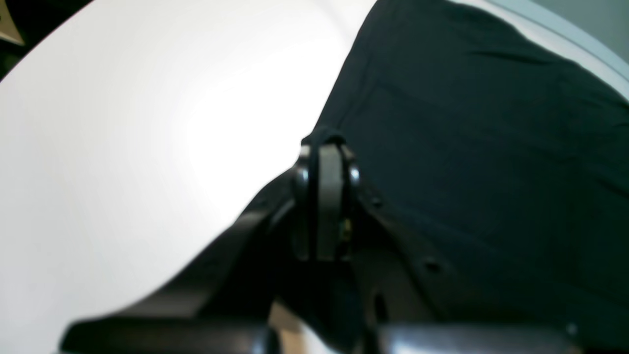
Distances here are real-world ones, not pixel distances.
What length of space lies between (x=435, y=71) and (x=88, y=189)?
0.33 meters

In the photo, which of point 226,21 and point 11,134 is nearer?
point 11,134

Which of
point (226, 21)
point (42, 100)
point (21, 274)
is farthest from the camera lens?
point (226, 21)

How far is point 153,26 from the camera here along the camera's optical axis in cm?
26.3

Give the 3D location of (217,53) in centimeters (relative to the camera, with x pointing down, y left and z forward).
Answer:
(-12.2, 9.9, 25.7)

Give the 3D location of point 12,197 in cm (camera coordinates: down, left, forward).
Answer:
(1.1, 19.7, 16.6)

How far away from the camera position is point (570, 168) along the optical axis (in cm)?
24.2

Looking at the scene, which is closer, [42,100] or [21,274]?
[21,274]

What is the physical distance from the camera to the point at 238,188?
19.3cm

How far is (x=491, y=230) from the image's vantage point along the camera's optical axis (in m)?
0.21

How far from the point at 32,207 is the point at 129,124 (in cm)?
8.0

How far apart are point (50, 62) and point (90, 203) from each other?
14.9 cm

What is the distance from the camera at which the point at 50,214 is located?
0.541 feet

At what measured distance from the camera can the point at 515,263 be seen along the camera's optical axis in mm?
201

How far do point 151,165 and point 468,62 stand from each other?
13.17 inches

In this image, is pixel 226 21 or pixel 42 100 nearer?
pixel 42 100

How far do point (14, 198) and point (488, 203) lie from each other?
0.34 meters

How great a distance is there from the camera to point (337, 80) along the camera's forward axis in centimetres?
26.3

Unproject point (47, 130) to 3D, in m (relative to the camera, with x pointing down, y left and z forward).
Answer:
(-0.036, 0.199, 0.192)

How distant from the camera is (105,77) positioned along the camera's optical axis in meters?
0.22

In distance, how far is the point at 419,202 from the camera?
210mm

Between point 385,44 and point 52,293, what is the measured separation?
0.34 meters

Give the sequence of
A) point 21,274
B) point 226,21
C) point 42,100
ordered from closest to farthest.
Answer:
point 21,274, point 42,100, point 226,21
